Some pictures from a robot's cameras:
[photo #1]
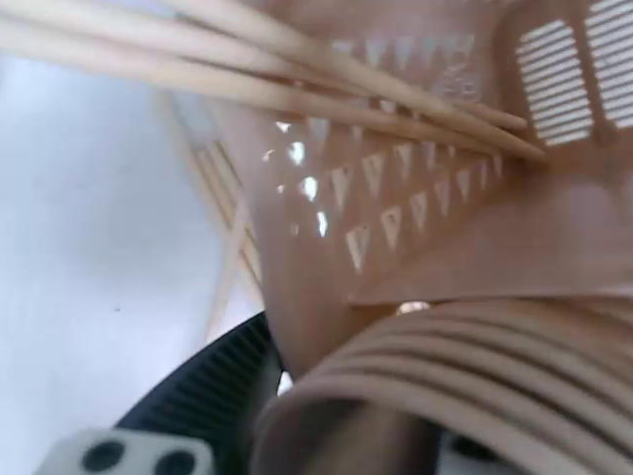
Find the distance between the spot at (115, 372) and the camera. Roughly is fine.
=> 18 cm
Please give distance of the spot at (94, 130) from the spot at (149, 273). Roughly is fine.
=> 6 cm
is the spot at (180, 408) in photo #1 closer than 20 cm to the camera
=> yes
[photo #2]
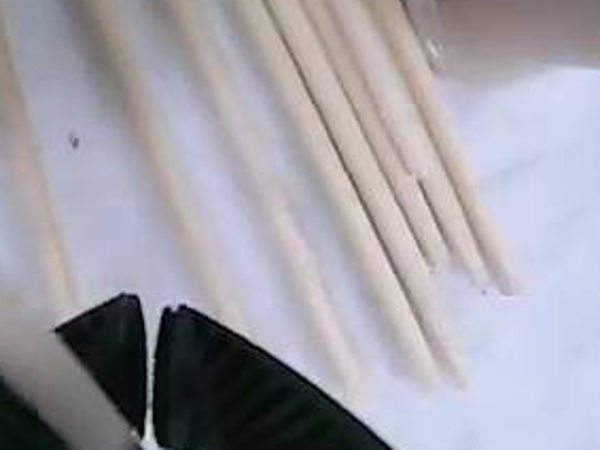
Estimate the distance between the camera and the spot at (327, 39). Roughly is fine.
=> 17 cm
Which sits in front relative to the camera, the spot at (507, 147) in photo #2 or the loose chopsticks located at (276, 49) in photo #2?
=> the loose chopsticks located at (276, 49) in photo #2
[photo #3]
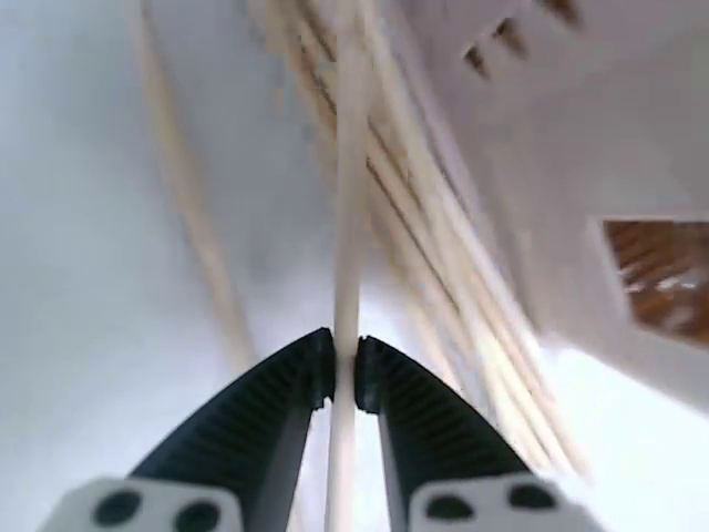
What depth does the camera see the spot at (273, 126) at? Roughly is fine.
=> 14 cm
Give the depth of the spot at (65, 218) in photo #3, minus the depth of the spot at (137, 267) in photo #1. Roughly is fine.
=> -5 cm
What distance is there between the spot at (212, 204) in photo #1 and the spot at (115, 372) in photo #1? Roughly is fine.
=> 8 cm
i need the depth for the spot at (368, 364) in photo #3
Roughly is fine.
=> 12 cm
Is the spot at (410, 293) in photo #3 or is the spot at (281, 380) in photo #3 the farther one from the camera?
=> the spot at (410, 293) in photo #3
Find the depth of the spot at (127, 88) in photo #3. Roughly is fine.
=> 13 cm
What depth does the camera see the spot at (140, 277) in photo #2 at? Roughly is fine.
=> 17 cm
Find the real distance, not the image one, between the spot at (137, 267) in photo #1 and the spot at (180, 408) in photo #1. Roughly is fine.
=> 10 cm
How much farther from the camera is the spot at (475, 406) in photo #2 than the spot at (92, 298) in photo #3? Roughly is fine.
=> 7 cm
